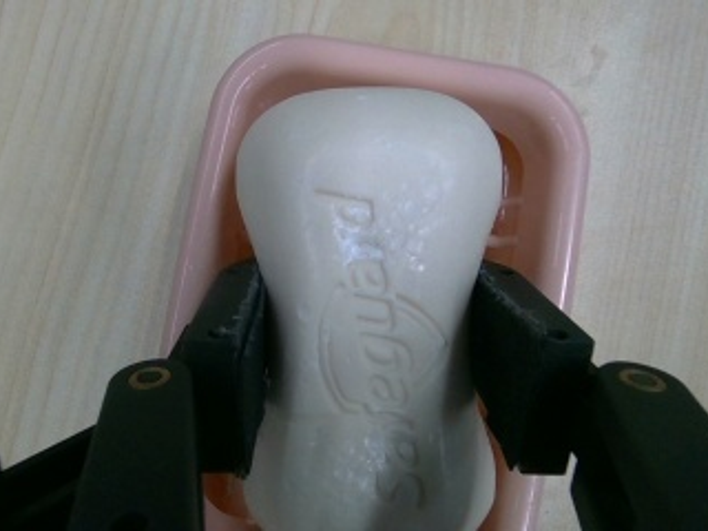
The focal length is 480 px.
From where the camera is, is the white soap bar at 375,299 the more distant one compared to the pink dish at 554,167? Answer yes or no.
no

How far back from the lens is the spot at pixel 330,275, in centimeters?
7.3 centimeters

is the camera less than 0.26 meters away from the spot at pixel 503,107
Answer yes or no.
yes

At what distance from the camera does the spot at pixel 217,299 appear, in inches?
3.1 inches

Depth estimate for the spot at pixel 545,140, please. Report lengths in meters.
0.110 meters

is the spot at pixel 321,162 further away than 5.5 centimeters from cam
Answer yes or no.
yes

